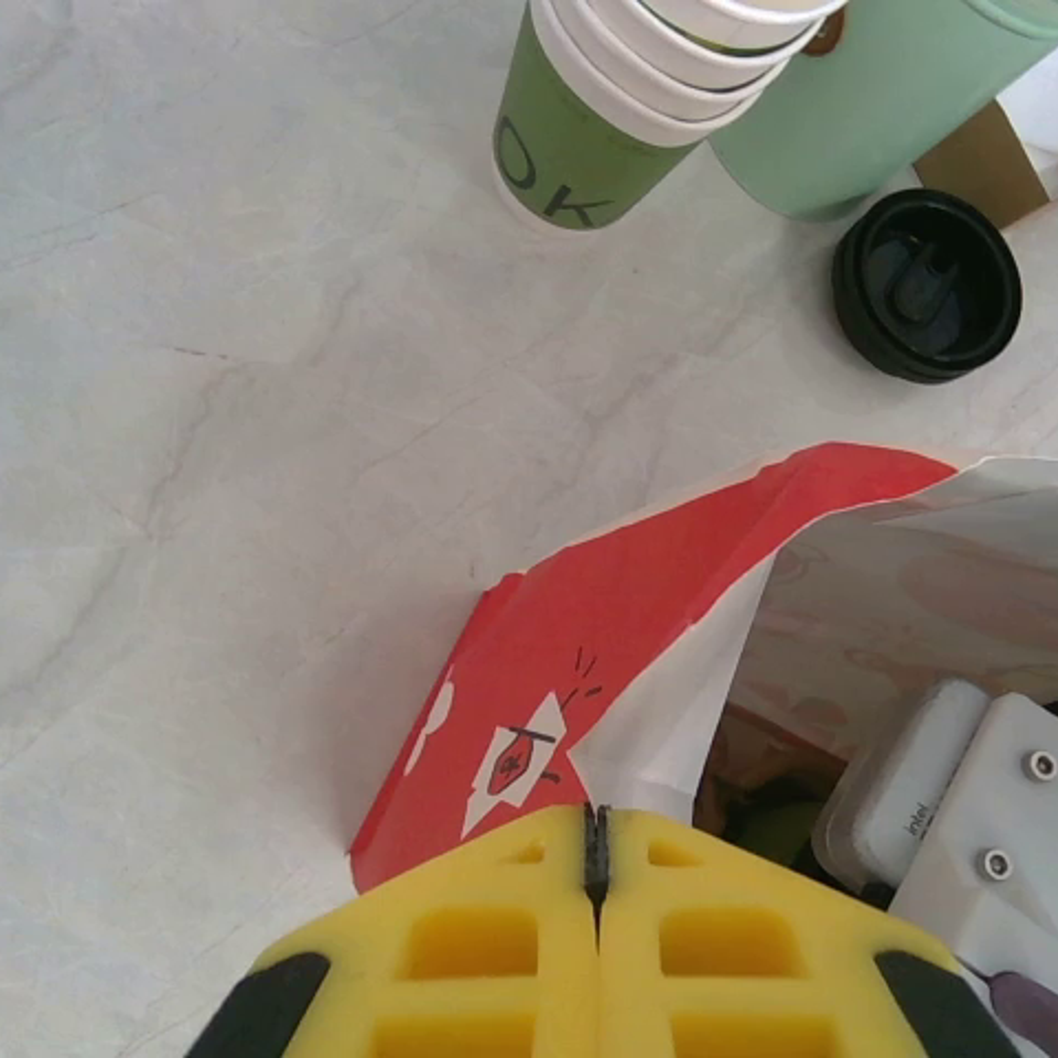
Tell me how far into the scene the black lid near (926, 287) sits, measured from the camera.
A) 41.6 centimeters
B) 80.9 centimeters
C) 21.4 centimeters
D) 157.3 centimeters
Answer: A) 41.6 centimeters
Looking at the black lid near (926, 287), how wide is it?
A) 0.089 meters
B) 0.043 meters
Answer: A) 0.089 meters
